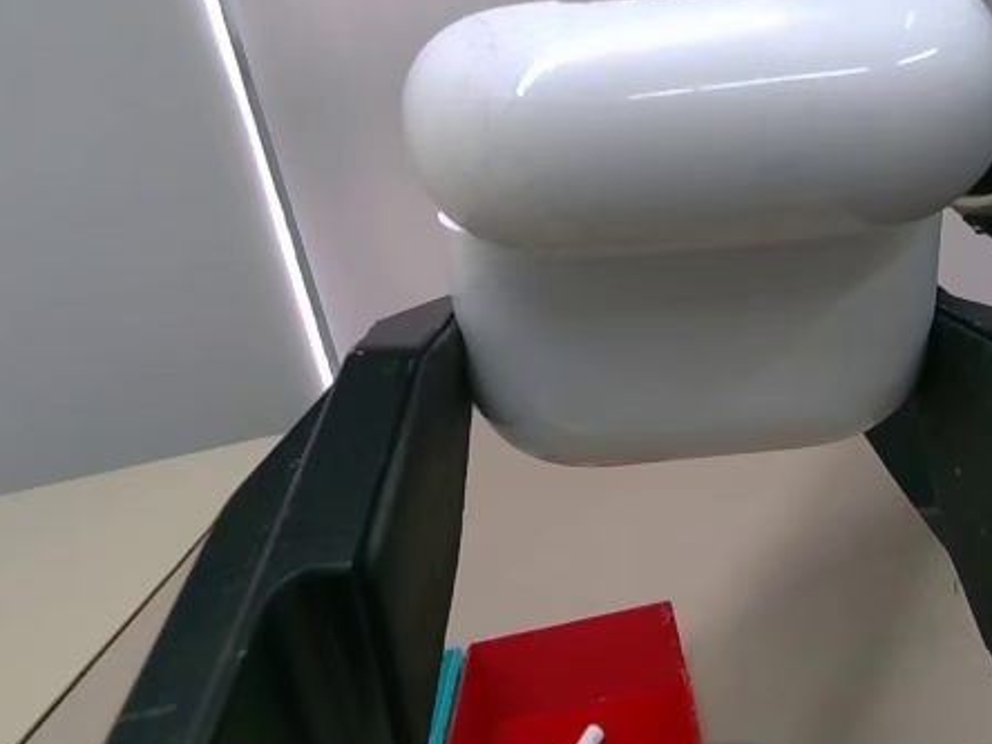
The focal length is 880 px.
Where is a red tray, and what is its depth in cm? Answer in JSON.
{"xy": [608, 671], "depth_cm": 29.2}
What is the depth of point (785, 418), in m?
0.089
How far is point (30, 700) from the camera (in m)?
0.376
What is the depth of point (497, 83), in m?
0.069
